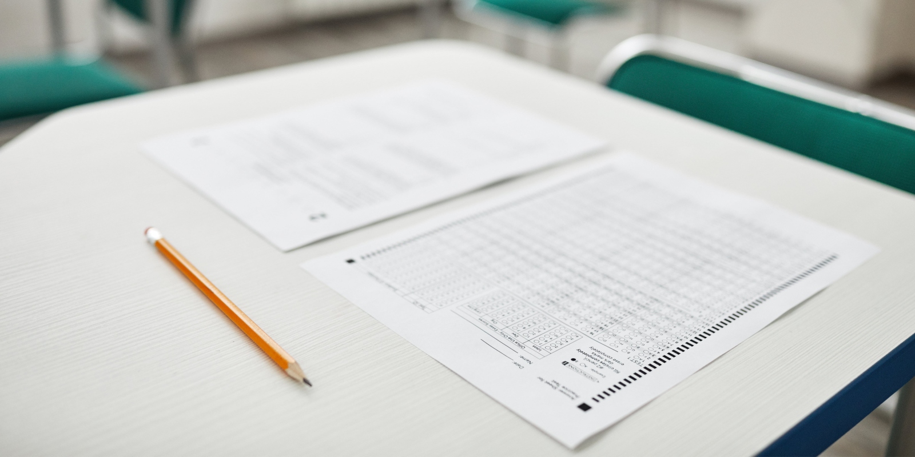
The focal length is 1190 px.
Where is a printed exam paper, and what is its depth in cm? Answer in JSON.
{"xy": [590, 286], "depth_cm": 74.3}
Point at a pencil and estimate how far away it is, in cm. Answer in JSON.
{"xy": [227, 307], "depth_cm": 70.6}
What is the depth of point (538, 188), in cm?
87.7
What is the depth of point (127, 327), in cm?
69.6
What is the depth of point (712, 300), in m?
0.729
